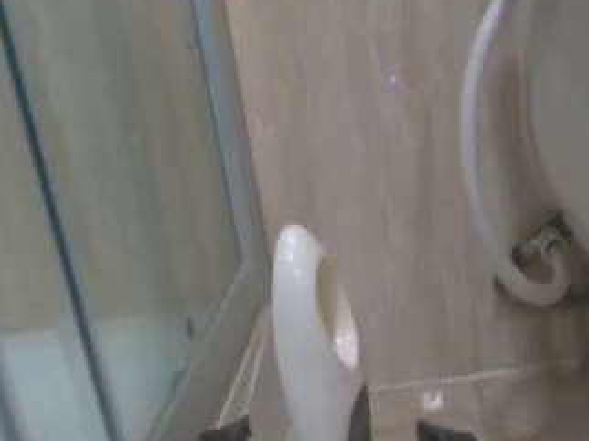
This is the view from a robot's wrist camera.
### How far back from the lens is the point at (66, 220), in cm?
The camera is 52.4 centimetres from the point at (66, 220).

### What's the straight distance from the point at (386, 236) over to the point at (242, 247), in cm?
It's about 18.1 centimetres.

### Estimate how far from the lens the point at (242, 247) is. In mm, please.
It's roughly 755 millimetres from the lens.

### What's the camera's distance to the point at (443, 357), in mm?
747 millimetres.

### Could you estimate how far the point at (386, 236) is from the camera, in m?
That's 0.725 metres.

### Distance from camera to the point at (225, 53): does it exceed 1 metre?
No.

